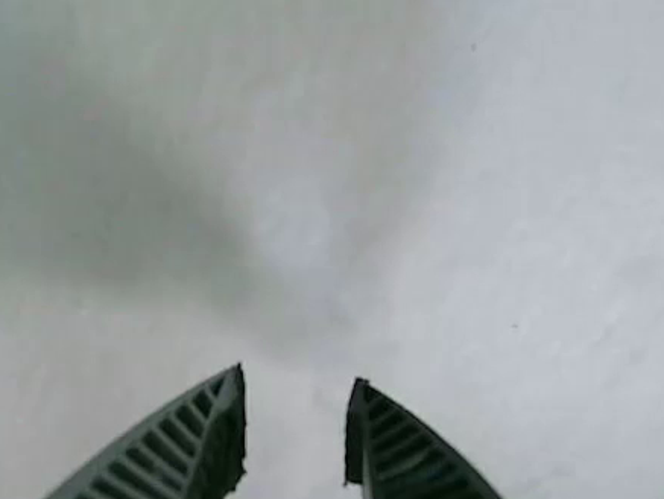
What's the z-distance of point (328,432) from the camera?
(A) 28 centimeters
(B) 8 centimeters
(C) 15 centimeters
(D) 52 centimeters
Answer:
C
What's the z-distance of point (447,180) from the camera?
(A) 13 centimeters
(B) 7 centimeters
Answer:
A
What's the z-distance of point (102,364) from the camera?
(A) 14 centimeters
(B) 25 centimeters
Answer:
A
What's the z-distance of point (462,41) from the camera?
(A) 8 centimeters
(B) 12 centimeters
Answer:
B
